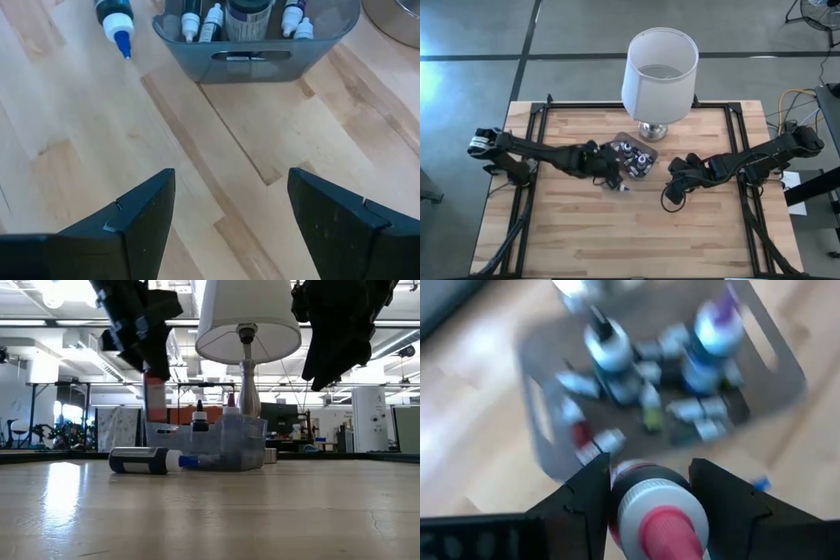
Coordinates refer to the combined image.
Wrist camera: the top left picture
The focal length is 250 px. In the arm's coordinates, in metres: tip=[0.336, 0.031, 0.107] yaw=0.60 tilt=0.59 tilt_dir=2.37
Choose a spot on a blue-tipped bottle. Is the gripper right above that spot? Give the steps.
Blue-tipped bottle: at (115, 22)
Going straight down, the gripper lands at: (242, 189)
Gap right in the picture: about -0.115 m
Gap up in the picture: about 0.151 m
Picture right, in the arm's axes = (cos(yaw), sin(yaw)) = (cos(0.60), sin(0.60)) = (0.825, 0.565)
Picture up, in the arm's axes = (-sin(yaw), cos(yaw)) = (-0.565, 0.825)
Move = gap right * picture right + gap up * picture up = -0.115 * (0.825, 0.565) + 0.151 * (-0.565, 0.825) = (-0.180, 0.060) m
New position = tip + move = (0.336, 0.031) + (-0.180, 0.060) = (0.156, 0.091) m
Length of the move = sqrt((-0.180)^2 + 0.060^2) = 0.190 m
Lined up (within 0.02 m)? 0.190 >= 0.02, so no
